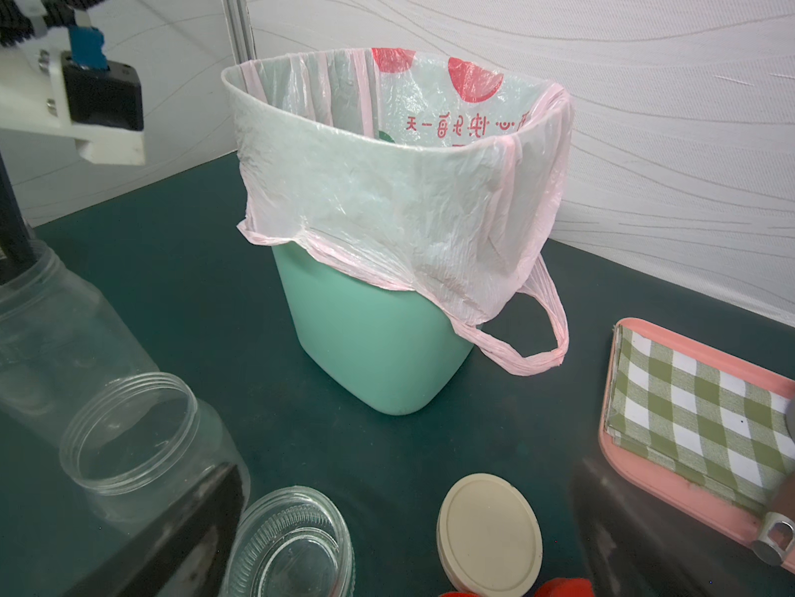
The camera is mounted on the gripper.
Query: Still short of the beige lid located at [489, 533] after the jaws advance 20 centimetres straight ahead?
A: No B: Yes
Result: A
Query: To have my jaws aim straight at the beige lid located at [489, 533], which way in my camera view: up or down?
A: down B: up
Result: A
Query: Which way must you shift to be aligned with the beige lid located at [489, 533]: left or right?
A: right B: left
Result: A
